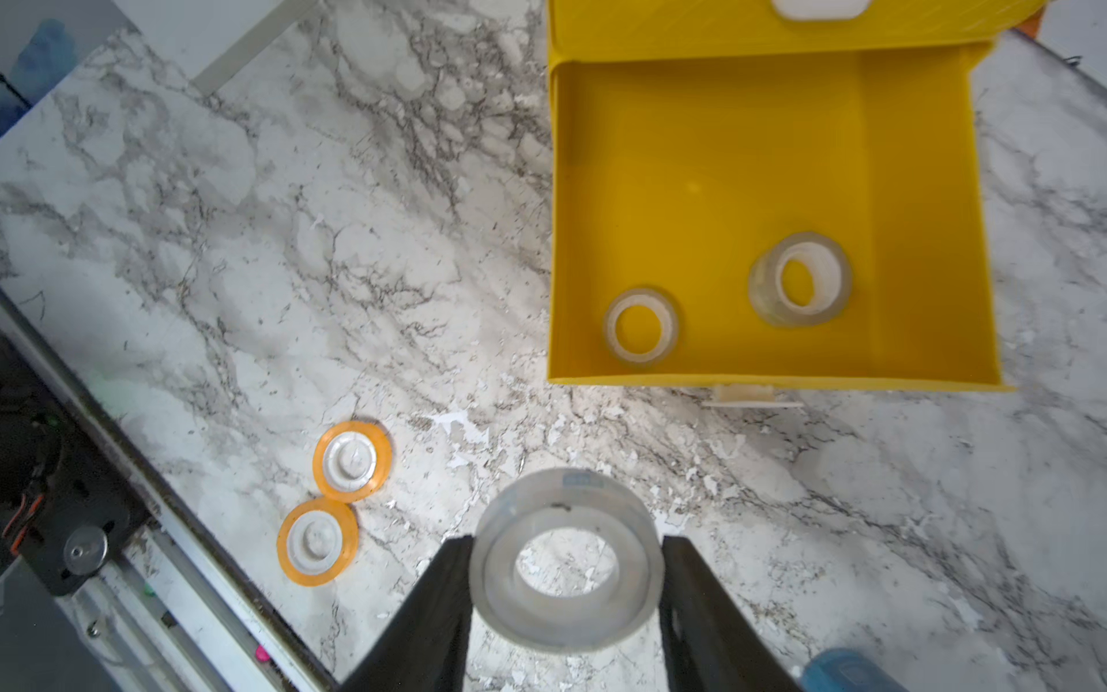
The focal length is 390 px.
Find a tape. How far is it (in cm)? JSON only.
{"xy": [351, 465], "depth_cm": 28.5}
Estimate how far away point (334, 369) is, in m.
0.30
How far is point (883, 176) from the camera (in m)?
0.21
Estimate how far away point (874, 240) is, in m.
0.22
